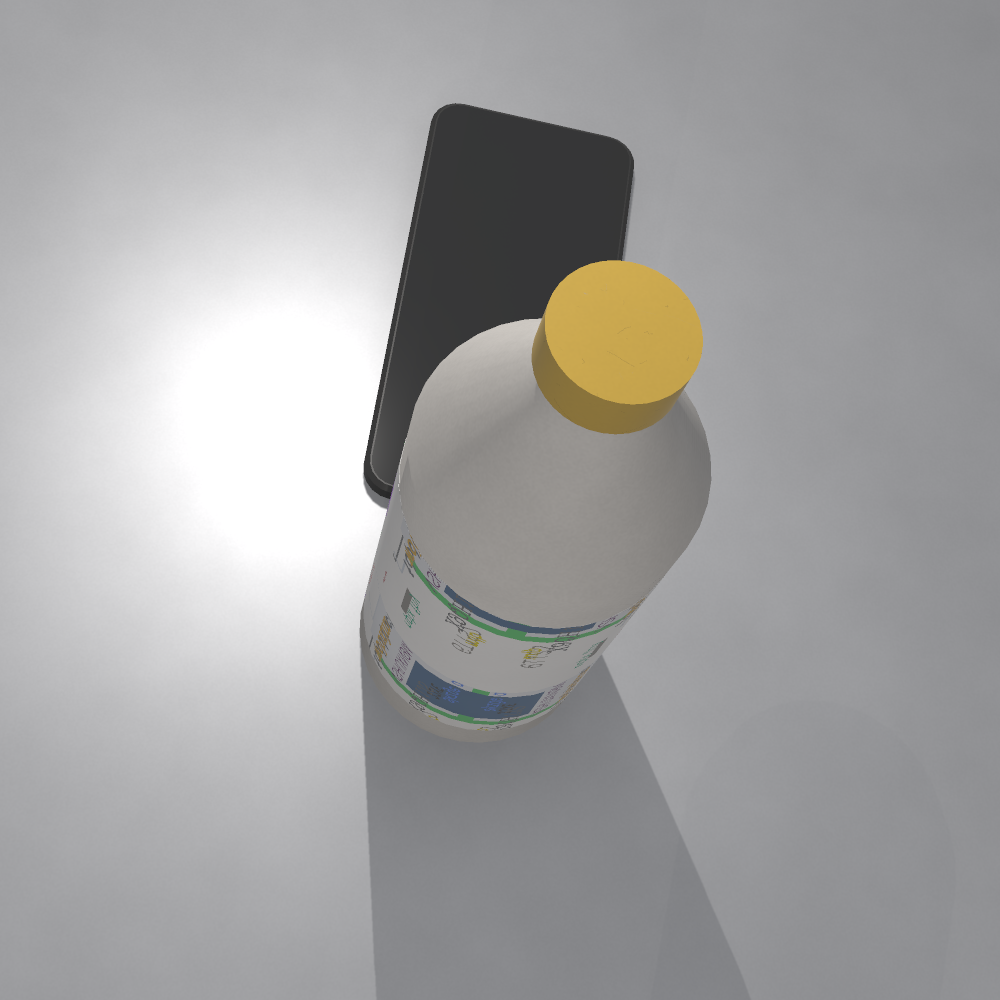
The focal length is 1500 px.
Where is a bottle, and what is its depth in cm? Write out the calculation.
Position in the image: (537, 504)
Edge pixels: (399, 463), (690, 539)
Size in the image = √((690 - 399)² + (539 - 463)²) = 301 px
Real size ≈ 6.5 cm
Distance = focal length · real size / size in the image = 1500 · 6.5 / 301 = 32.4 cm
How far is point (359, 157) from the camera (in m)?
0.503
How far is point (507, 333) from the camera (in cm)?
32.0
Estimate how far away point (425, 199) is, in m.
0.491
